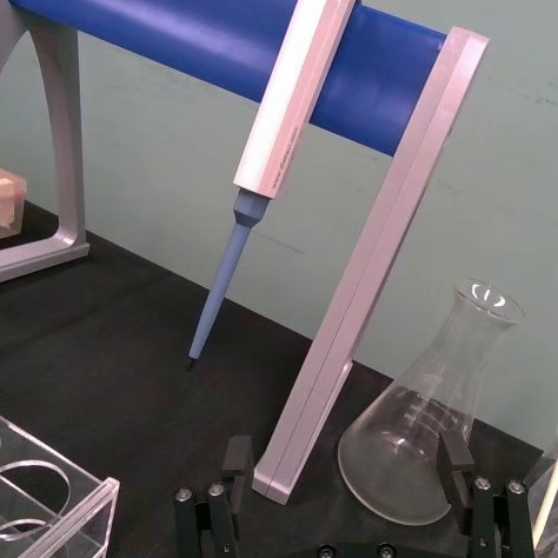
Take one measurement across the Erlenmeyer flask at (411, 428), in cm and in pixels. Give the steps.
True size ≈ 15.5 cm
Endpoints: (379, 513), (469, 280)
Size in the image = √((469 − 379)² + (513 − 280)²) = 250 px
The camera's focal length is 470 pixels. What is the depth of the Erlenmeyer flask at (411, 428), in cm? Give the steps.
Distance = focal length × true size ÷ size in the image = 470 × 15.5 ÷ 250 = 29.1 cm
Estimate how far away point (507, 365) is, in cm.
66.3
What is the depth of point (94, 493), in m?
0.17
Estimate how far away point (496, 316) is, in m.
0.25
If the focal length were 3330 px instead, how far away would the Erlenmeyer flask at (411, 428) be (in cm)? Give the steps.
Distance = focal length × true size ÷ size in the image = 3330 × 15.5 ÷ 250 = 206.5 cm
